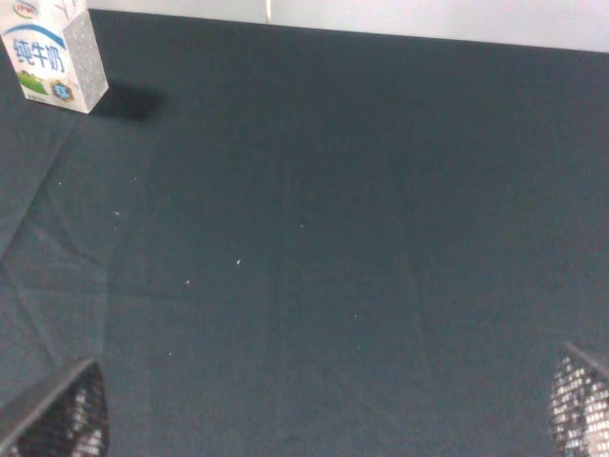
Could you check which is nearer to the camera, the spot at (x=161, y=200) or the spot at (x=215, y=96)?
the spot at (x=161, y=200)

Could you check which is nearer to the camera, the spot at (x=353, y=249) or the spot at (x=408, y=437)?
the spot at (x=408, y=437)

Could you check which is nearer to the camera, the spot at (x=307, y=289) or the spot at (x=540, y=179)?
the spot at (x=307, y=289)

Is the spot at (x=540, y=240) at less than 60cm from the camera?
yes

